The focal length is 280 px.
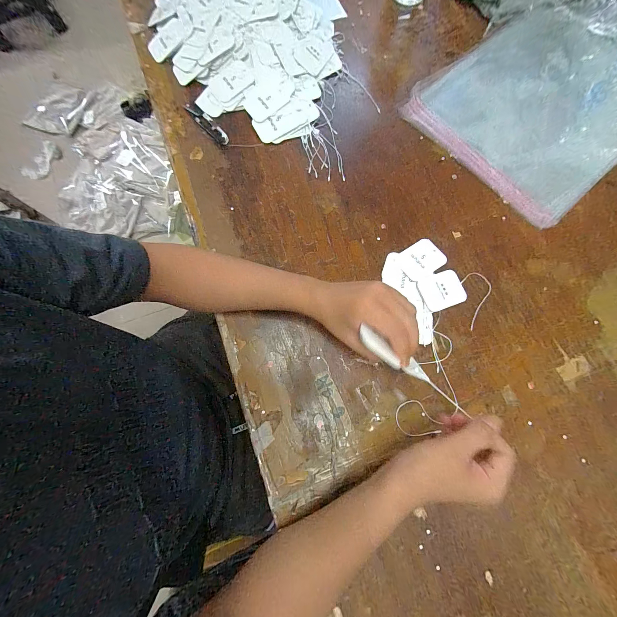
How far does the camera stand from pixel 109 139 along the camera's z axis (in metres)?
1.17

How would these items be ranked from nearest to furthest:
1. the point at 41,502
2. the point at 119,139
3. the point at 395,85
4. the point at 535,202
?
the point at 41,502, the point at 535,202, the point at 395,85, the point at 119,139

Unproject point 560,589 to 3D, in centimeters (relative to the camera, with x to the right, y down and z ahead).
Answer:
(28.6, 31.9, 31.3)

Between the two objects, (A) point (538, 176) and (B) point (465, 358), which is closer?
(B) point (465, 358)

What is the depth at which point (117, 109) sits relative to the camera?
122.0 centimetres

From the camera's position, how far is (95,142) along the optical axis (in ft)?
3.86

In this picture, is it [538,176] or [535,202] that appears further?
[538,176]

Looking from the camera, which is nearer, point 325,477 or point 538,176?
point 325,477

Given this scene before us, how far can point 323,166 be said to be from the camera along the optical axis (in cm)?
44.4

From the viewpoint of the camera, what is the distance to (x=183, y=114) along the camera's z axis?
45.5 cm

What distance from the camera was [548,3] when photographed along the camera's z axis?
0.48 m

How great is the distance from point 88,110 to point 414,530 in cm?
183.9

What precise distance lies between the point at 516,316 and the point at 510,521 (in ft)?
0.84

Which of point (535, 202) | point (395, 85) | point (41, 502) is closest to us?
point (41, 502)

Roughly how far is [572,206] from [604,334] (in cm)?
20.2

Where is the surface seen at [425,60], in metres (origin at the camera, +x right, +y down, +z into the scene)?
(0.214, -0.453, 0.502)

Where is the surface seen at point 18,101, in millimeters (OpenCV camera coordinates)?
(-1358, -969, 1288)

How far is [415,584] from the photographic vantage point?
0.31 m

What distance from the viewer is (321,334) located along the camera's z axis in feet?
1.23

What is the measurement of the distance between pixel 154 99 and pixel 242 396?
1.683ft

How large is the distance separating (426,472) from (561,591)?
0.808ft

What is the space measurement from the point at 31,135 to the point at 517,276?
1.93m

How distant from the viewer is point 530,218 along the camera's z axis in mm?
426
